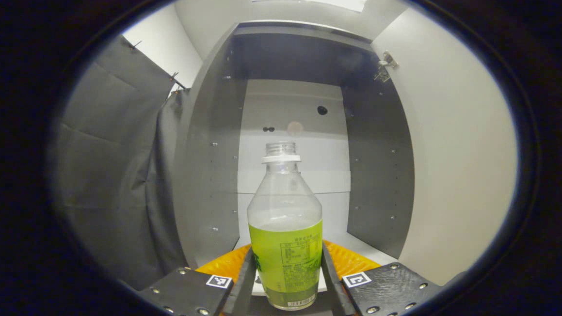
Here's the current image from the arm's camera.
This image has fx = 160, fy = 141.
<question>Camera distance of the point at (385, 85)? Answer in a sentence.</question>
<answer>It's 27.8 centimeters away.</answer>
<question>From the point at (336, 78), how far is the point at (343, 92)? Tell me briefly.</question>
<answer>7.6 centimeters</answer>
<question>How far is the point at (410, 124) from where the picture was taken? Answer in a sentence.</question>
<answer>The camera is 21.8 centimeters from the point at (410, 124).</answer>
<question>Which is nearer in depth, the point at (343, 92) or the point at (247, 64)? Tell me briefly.</question>
<answer>Going with the point at (247, 64).</answer>
<question>Range to the point at (228, 201)? Answer in a sentence.</question>
<answer>That's 35.8 centimeters.</answer>
<question>How far away does the point at (158, 210) sit from the point where this was shot? Tell me briefly.</question>
<answer>Close to 68.1 centimeters.</answer>
<question>How distant is the point at (247, 64) from the point at (410, 124)? Answer in a sentence.</question>
<answer>My estimate is 51.7 centimeters.</answer>
<question>If you stretched a string from the point at (385, 85) straight to the point at (228, 201), how long would it be? Answer in a sentence.</question>
<answer>They're about 51.5 centimeters apart.</answer>
